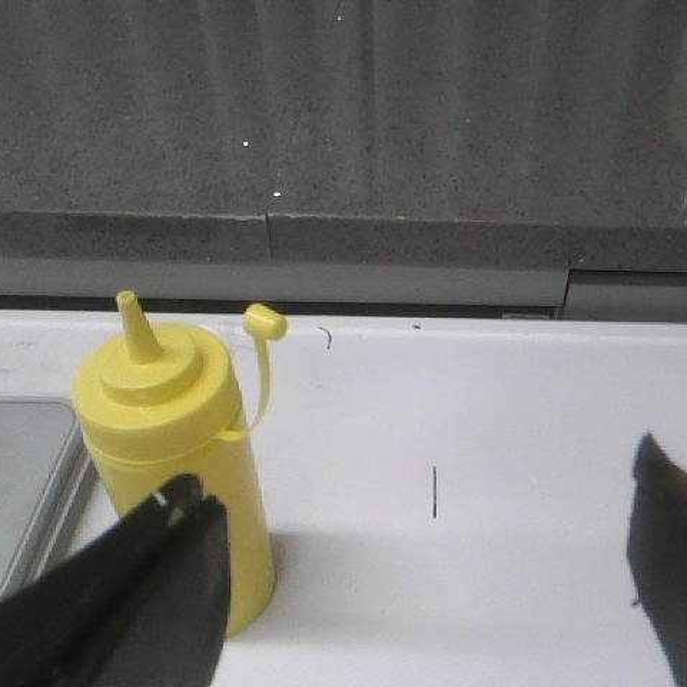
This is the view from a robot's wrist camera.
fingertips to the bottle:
17.4 cm.
